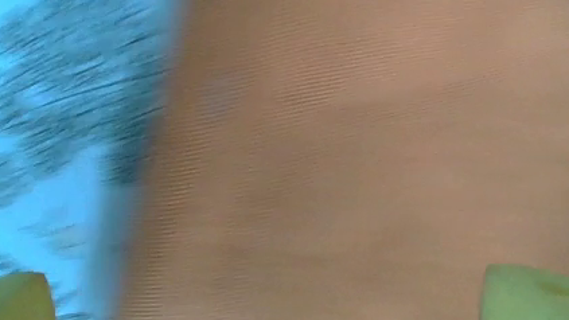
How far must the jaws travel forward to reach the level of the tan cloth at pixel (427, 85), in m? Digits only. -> 0.109
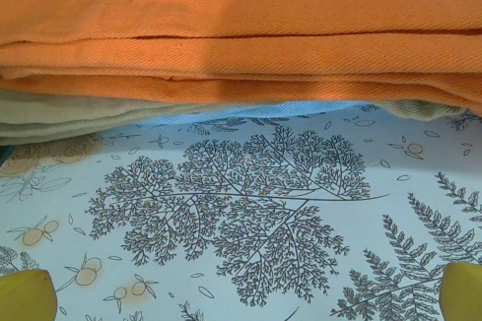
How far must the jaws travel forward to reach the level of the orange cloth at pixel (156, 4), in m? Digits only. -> 0.129
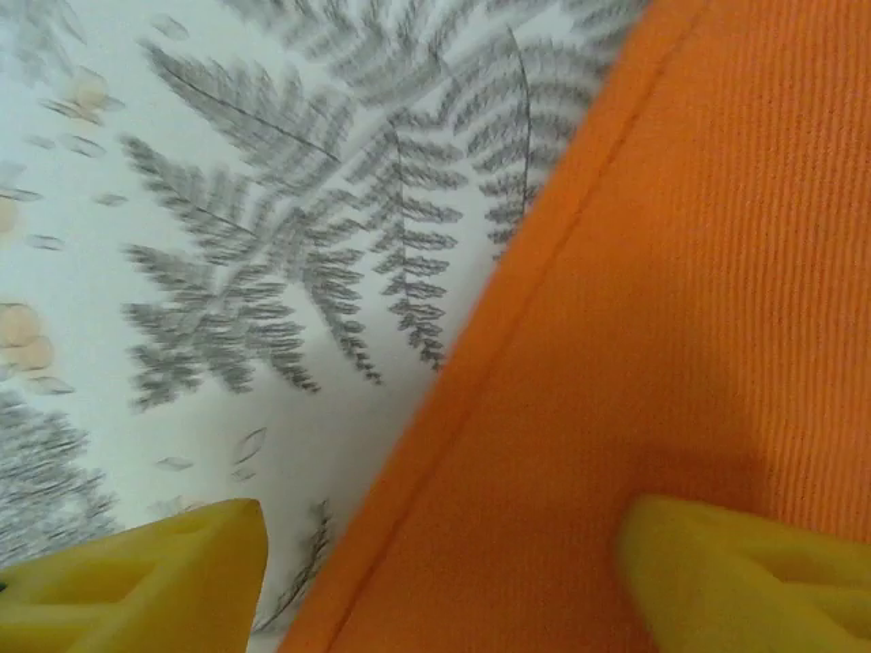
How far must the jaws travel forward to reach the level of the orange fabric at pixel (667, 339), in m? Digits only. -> 0.008
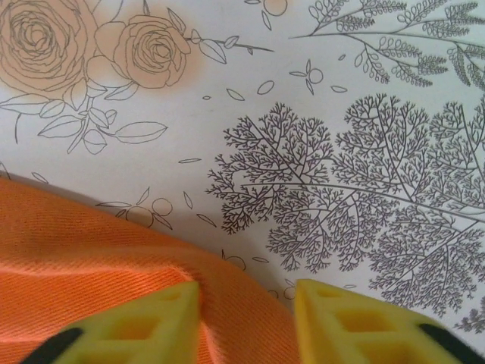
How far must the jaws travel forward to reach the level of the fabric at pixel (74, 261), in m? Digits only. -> 0.014
